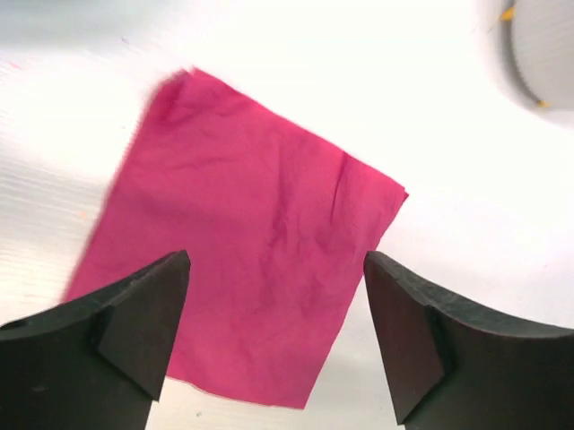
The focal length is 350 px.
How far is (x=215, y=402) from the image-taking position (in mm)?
262

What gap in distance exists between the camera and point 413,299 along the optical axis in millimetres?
95

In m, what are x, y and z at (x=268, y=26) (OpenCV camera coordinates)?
(-0.014, -0.134, 0.240)

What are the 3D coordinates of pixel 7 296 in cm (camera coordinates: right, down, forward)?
(-17.0, 4.6, 21.0)

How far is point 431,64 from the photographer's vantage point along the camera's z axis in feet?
0.942

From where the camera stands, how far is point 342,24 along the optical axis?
0.258 m

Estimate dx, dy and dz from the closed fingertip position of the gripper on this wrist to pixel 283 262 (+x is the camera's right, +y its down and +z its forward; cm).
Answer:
(0.2, 1.6, 11.3)

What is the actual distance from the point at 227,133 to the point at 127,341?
16.9cm

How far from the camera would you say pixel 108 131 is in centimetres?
21.6

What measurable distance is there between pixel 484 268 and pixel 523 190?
0.086 meters

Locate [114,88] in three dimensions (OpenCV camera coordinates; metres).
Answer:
(-0.108, -0.081, 0.214)

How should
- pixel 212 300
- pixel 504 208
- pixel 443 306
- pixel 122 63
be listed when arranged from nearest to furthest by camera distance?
pixel 443 306, pixel 122 63, pixel 212 300, pixel 504 208

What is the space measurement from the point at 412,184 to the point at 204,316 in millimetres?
197

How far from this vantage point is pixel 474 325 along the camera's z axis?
0.230 feet

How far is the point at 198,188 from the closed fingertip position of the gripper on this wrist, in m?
0.110

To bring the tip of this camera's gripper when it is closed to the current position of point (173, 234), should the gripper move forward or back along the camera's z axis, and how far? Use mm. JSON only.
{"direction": "forward", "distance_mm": 86}

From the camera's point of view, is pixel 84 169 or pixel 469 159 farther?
pixel 469 159

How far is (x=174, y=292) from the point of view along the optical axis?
13.5 cm

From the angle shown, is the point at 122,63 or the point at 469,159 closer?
the point at 122,63

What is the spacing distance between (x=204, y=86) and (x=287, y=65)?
0.203 feet

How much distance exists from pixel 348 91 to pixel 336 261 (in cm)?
13.1

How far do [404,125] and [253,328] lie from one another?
0.200 meters

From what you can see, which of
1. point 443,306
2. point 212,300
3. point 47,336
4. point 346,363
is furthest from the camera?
point 346,363

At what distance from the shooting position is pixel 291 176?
0.841 ft

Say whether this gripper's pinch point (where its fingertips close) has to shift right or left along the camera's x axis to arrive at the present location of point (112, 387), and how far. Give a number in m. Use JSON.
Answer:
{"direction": "left", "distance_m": 0.039}

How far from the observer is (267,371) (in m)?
0.272

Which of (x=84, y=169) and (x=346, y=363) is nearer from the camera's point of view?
(x=84, y=169)
